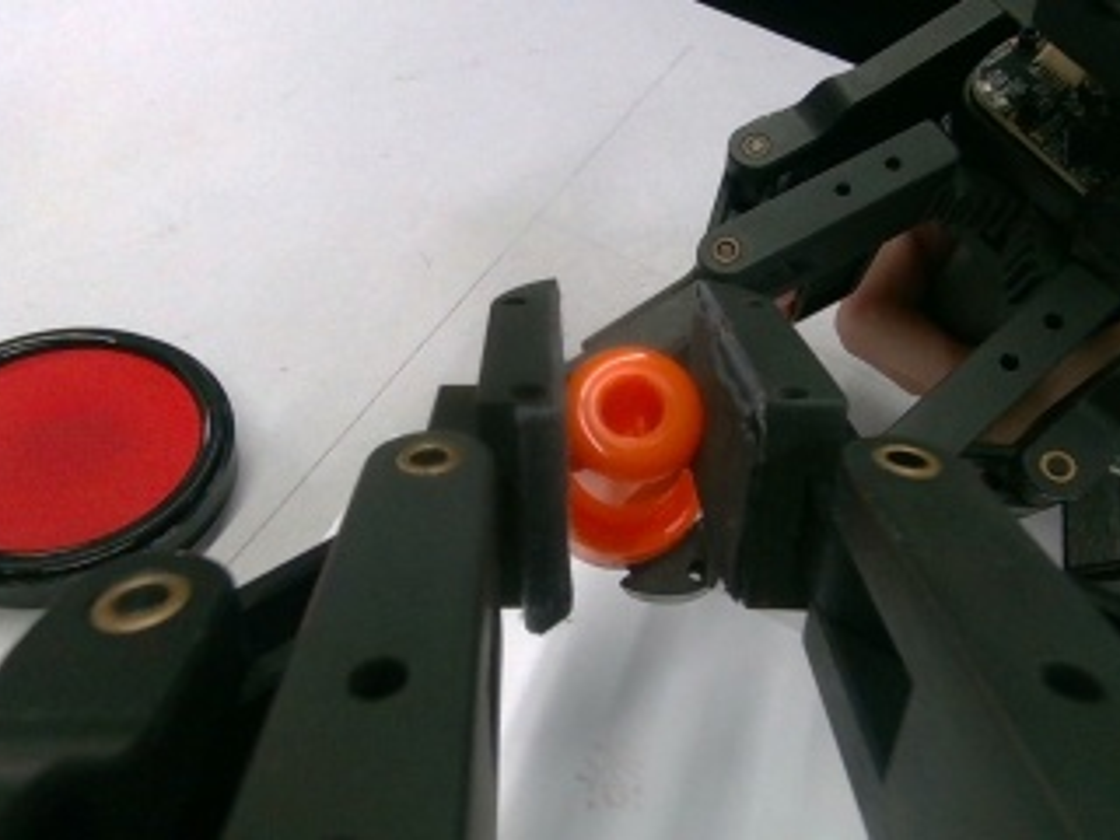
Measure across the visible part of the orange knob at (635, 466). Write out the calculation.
Physical size ≈ 3.0 cm
Edge pixels: (635, 348), (635, 561)
Apparent size = 561 − 348 = 213 px
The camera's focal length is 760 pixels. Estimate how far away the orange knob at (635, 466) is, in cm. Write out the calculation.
Distance from the camera = focal length × physical size / apparent size = 760 × 3.0 / 213 = 10.7 cm
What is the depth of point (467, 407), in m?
0.090
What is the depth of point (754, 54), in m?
0.404
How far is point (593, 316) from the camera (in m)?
0.248
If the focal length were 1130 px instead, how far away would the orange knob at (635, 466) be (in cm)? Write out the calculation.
Distance from the camera = focal length × physical size / apparent size = 1130 × 3.0 / 213 = 15.9 cm
